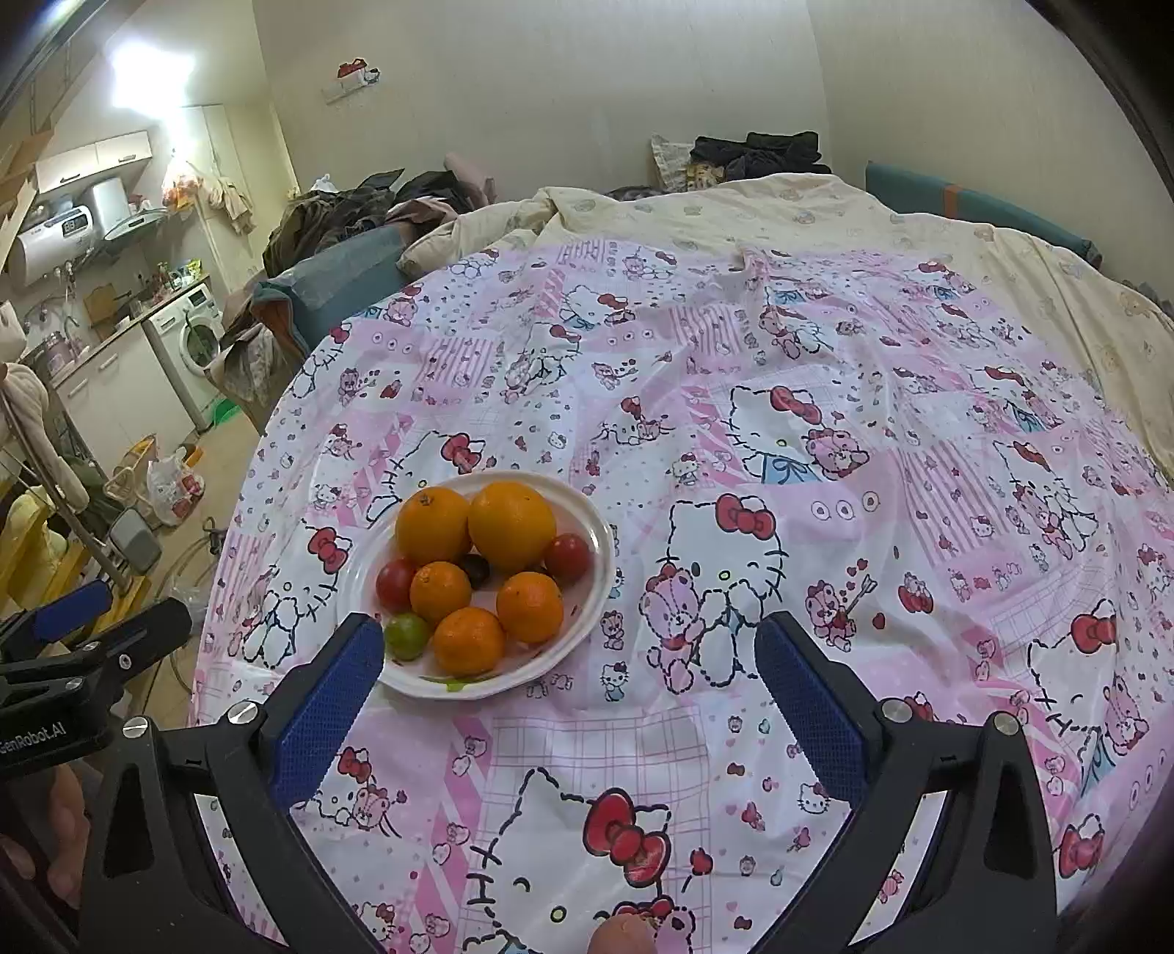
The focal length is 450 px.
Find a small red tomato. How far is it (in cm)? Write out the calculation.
Location: (569, 555)
Endpoints: (551, 541), (584, 573)
Size in pixels = √((584 - 551)² + (573 - 541)²) = 46 px
Physical size ≈ 3.0 cm
Depth = focal length × physical size / size in pixels = 450 × 3.0 / 46 = 29.3 cm
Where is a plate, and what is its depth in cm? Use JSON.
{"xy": [585, 601], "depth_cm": 27.6}
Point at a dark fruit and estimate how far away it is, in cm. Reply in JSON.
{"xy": [475, 564], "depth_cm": 31.2}
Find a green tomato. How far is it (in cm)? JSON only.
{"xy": [405, 634], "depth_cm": 26.1}
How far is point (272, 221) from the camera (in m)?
2.362
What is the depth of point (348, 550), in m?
0.338
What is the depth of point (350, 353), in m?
0.514
